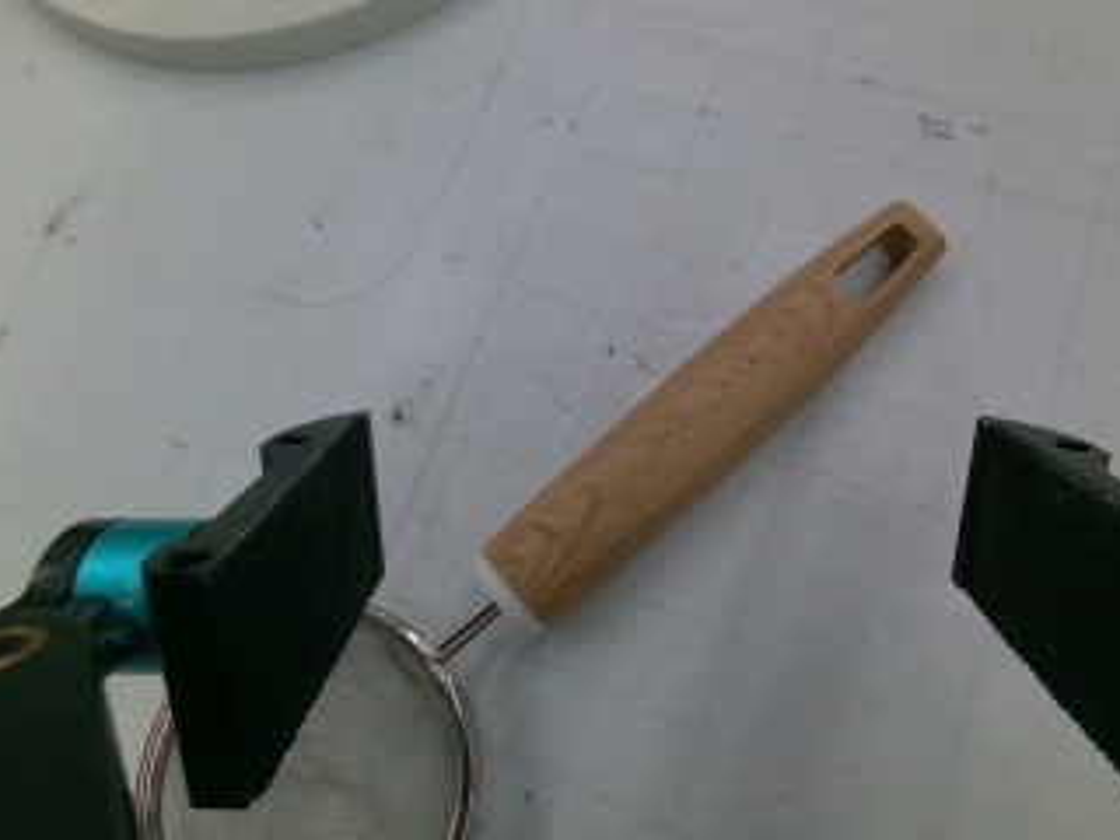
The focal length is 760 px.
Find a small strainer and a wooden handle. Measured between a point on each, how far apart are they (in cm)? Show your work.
Small strainer: pixel (376, 778), depth ~ 15.7 cm
Wooden handle: pixel (740, 386), depth ~ 15.4 cm
Difference across the image ~ 11.0 cm
Depth difference = 15.7 - 15.4 = 0.3 cm
Distance = sqrt(difference across the image**2 + depth difference**2) = sqrt(11.0**2 + 0.3**2) = 11.0 cm
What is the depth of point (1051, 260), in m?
0.17
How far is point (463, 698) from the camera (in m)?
0.16
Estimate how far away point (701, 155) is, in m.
0.19
